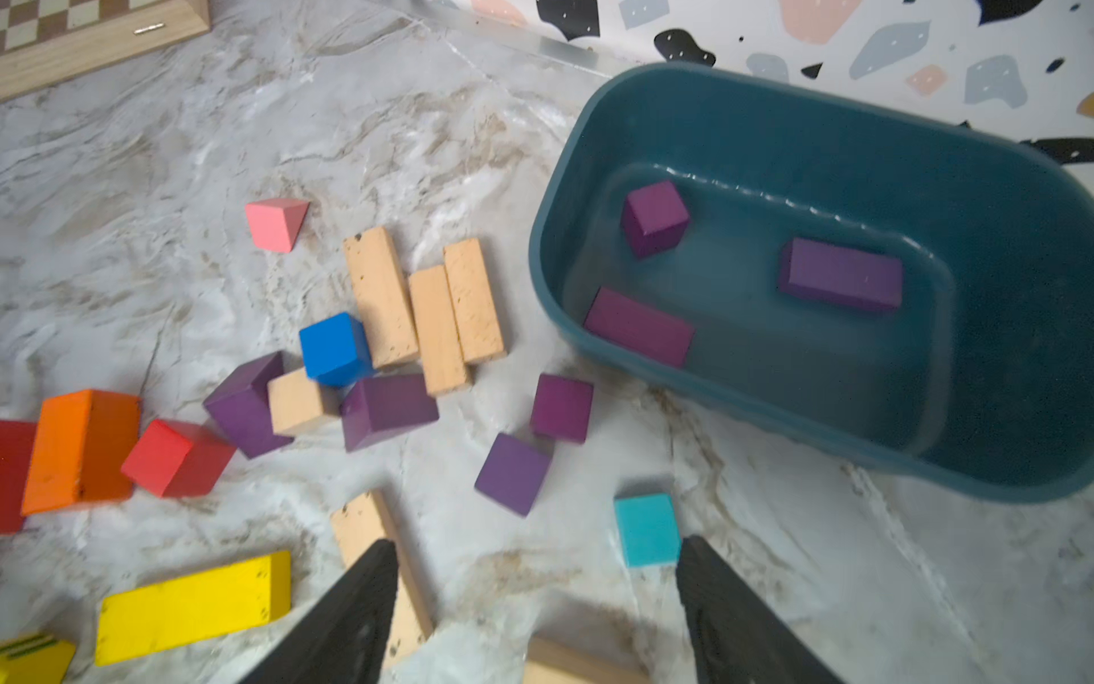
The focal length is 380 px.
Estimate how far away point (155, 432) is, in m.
0.209
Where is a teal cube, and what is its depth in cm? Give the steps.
Location: (646, 530)
Edge pixels: (620, 535), (677, 527)
Size in pixels = √((677 − 620)² + (535 − 527)²) = 58 px
Actual size ≈ 2.9 cm
Depth = focal length × actual size ÷ size in pixels = 380 × 2.9 ÷ 58 = 19.0 cm
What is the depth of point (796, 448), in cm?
21.3
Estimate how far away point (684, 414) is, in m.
0.222
